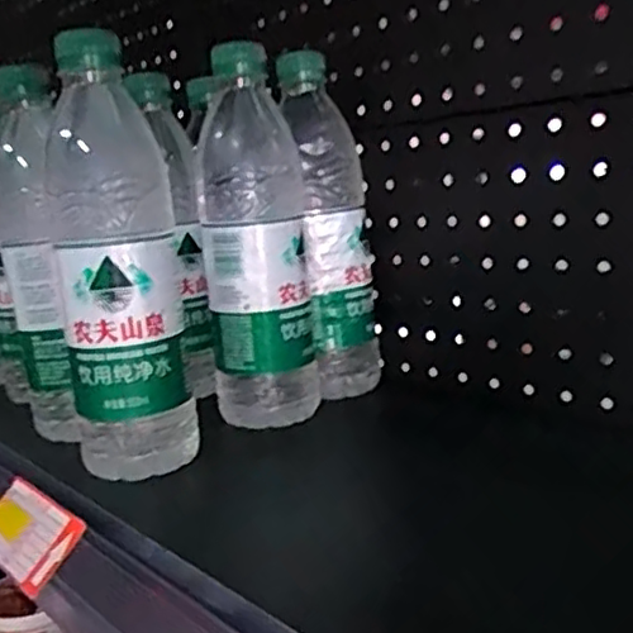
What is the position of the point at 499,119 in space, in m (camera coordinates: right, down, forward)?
(0.102, -0.110, 0.437)

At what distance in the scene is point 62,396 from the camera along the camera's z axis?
0.46 m

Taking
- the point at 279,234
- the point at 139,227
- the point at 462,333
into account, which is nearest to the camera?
the point at 139,227

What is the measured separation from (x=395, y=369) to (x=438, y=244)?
93mm

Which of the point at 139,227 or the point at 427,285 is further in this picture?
the point at 427,285

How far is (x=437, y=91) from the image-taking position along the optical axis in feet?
1.53

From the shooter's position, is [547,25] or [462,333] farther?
[462,333]

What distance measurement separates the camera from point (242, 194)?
441 mm

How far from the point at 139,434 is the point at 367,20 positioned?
29.3cm

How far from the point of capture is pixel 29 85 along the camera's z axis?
0.43m

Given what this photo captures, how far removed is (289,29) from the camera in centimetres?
54.9

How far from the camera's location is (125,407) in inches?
15.29

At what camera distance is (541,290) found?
0.44m

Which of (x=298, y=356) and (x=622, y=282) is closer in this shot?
(x=622, y=282)

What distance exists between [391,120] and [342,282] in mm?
107

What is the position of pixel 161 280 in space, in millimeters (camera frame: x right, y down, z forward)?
(-78, -18, 391)

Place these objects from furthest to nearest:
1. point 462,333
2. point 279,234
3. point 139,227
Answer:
point 462,333, point 279,234, point 139,227

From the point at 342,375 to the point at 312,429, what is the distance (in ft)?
0.16

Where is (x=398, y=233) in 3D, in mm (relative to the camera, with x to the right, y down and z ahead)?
(53, -54, 509)

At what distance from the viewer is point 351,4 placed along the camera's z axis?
0.50 m

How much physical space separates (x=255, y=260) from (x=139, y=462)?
0.13 meters

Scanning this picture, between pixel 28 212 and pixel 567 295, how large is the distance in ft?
0.99

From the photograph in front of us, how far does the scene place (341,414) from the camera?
1.637 feet
